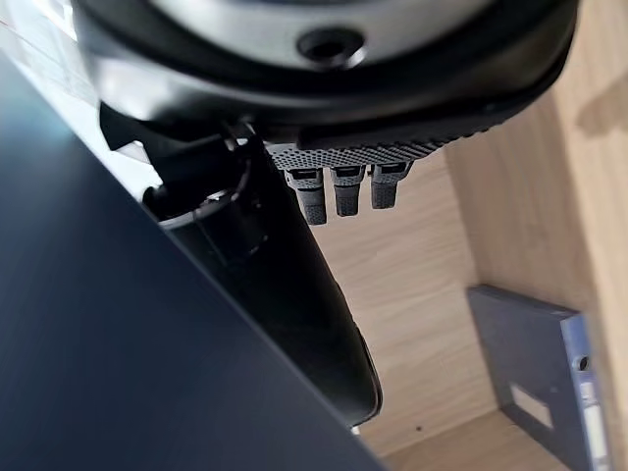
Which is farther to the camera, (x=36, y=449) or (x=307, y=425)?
(x=307, y=425)

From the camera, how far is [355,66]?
0.162 feet

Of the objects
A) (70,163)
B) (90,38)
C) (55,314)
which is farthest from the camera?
(70,163)

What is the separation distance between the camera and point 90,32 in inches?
1.53

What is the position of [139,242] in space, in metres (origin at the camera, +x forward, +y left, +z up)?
(0.065, 0.037, 0.000)

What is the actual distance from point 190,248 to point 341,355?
0.061m

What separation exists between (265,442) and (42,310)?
0.054m

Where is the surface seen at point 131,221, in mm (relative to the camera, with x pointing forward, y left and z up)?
(66, 40, 5)

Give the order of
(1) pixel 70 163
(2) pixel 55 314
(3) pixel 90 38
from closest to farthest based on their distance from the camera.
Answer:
(3) pixel 90 38
(2) pixel 55 314
(1) pixel 70 163

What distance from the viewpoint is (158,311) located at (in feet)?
0.211

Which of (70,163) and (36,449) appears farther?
(70,163)

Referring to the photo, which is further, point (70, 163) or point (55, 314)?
point (70, 163)

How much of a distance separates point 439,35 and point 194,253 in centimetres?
6.1

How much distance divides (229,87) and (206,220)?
0.026 metres

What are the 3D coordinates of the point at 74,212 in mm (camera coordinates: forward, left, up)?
(64, 51, 7)

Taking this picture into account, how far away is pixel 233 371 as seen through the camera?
0.211 feet

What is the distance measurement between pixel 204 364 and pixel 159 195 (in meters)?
0.037

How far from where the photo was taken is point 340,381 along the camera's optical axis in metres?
0.101

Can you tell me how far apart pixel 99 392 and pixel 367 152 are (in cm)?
7.6

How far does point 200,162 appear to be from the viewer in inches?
2.29

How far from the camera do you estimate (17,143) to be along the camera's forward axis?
0.091m

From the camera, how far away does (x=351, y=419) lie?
10.8cm

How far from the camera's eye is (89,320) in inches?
2.42
